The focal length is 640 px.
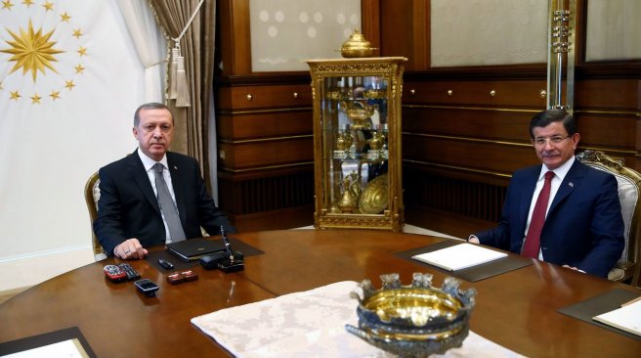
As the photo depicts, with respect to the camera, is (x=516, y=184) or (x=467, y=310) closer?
(x=467, y=310)

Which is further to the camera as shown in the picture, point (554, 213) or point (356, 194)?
point (356, 194)

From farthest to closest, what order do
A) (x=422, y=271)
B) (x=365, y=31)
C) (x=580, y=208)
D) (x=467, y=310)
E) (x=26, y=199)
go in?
(x=365, y=31) > (x=26, y=199) > (x=580, y=208) > (x=422, y=271) > (x=467, y=310)

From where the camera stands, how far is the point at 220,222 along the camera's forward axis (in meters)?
2.72

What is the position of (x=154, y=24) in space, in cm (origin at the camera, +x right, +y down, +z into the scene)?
(-123, -114, 473)

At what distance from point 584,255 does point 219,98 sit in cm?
341

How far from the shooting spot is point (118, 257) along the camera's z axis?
2.15m

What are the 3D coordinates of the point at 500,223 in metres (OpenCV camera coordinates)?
(0.71, 0.17, 2.50)

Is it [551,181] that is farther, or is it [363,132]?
[363,132]

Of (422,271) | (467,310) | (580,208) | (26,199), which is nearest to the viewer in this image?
(467,310)

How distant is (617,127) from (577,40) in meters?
0.57

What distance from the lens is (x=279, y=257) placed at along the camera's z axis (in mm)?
2061

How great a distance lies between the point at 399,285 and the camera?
1243 millimetres

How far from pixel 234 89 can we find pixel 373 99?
3.59 ft

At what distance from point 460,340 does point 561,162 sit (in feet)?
4.81

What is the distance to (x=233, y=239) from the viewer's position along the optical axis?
2.34 meters

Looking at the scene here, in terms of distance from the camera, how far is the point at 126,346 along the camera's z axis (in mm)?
1411

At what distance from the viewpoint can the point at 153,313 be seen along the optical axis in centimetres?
161

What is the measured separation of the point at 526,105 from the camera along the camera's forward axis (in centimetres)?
417

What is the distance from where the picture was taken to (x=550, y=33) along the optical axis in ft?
12.1

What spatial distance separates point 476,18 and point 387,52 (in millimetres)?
995

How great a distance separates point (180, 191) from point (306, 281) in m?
1.05

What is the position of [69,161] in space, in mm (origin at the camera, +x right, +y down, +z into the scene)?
(-1771, -121, 4496)
